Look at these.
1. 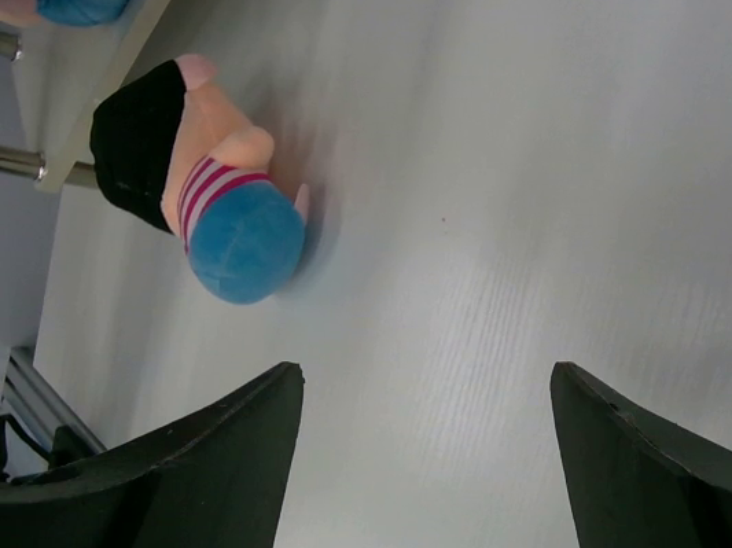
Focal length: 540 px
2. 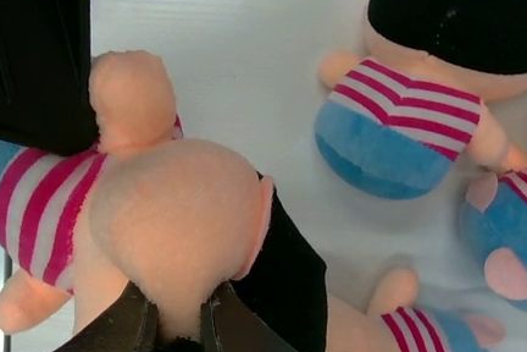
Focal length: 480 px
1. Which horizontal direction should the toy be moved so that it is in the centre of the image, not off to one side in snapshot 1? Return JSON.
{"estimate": "right"}
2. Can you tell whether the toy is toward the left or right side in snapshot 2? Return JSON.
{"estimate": "right"}
